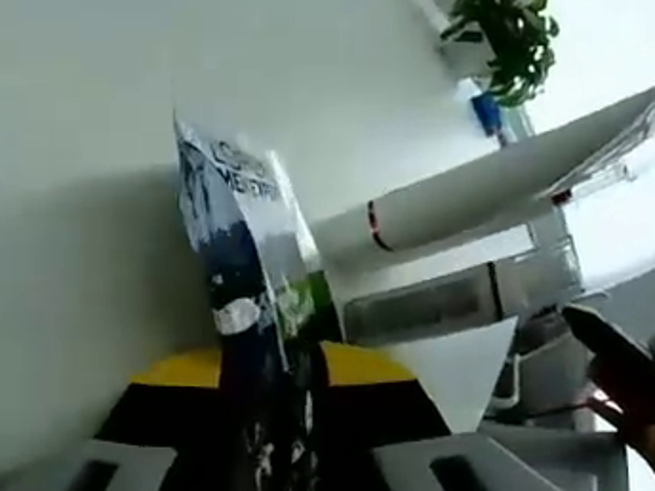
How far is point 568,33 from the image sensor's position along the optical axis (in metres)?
1.881

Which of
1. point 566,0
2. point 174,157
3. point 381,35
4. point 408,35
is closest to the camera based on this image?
point 174,157

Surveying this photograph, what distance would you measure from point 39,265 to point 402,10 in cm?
79.5

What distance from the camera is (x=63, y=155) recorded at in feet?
0.350

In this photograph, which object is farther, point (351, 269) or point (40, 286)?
point (351, 269)

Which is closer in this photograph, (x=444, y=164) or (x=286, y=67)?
(x=286, y=67)

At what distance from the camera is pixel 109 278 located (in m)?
0.114

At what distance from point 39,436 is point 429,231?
17.5 cm

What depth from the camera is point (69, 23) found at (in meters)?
0.112

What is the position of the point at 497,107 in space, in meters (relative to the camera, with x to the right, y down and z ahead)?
(0.530, -0.388, 1.094)

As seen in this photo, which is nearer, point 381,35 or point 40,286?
point 40,286

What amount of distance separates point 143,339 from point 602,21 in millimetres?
2737

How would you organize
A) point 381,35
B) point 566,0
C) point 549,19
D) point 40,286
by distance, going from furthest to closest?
point 566,0, point 549,19, point 381,35, point 40,286

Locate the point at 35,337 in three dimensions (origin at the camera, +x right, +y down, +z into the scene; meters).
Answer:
(-0.079, 0.031, 0.089)

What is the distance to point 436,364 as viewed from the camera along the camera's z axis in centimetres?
31.2

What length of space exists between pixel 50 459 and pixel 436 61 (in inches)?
35.16

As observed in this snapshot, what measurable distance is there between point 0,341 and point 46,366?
0.049 feet

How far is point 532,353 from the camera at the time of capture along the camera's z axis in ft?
5.288

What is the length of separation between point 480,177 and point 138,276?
0.142 metres

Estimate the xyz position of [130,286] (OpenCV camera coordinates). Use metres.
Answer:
(-0.063, 0.016, 0.120)

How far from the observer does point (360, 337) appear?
0.209 meters

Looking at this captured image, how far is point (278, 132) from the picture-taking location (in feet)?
0.693

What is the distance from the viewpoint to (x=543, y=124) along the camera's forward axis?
6.851ft
